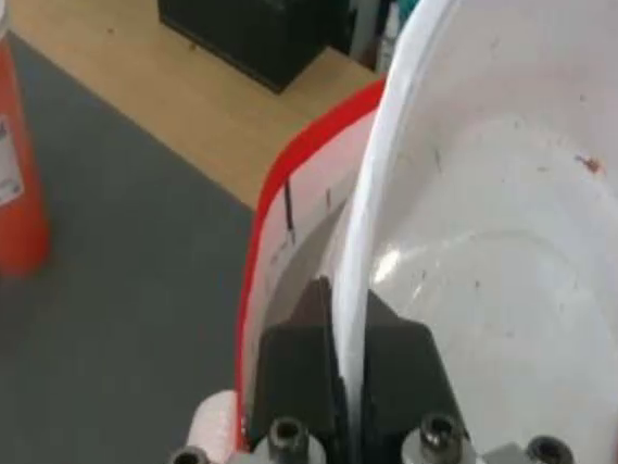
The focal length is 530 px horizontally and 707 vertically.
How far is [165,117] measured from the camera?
61.4 centimetres

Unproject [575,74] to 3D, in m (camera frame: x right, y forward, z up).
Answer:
(0.094, 0.189, 0.041)

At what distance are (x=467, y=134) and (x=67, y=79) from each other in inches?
22.42

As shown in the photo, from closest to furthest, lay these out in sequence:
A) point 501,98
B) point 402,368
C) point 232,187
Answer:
point 402,368 → point 501,98 → point 232,187

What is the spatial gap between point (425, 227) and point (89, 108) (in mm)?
522

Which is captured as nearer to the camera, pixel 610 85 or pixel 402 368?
pixel 402 368

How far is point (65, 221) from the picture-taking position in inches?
20.11

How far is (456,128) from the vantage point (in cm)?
18.4

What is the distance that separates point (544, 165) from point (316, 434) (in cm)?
14.4

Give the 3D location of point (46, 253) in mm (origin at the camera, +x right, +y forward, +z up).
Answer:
(-246, 485, -15)

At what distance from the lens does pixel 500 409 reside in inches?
7.38

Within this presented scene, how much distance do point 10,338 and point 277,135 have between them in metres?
0.323

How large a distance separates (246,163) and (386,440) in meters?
0.509

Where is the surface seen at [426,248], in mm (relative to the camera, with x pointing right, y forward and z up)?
(41, 186, -5)

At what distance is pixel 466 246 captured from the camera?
0.190 meters

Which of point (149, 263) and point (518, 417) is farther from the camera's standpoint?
point (149, 263)

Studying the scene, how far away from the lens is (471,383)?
18.6cm

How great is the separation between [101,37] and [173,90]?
0.128 meters

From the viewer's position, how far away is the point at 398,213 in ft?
0.592

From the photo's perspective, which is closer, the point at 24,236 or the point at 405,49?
the point at 405,49

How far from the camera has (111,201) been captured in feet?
1.746

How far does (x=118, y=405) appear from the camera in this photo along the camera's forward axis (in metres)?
0.414

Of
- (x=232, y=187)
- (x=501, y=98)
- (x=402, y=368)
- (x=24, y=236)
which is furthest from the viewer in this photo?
(x=232, y=187)
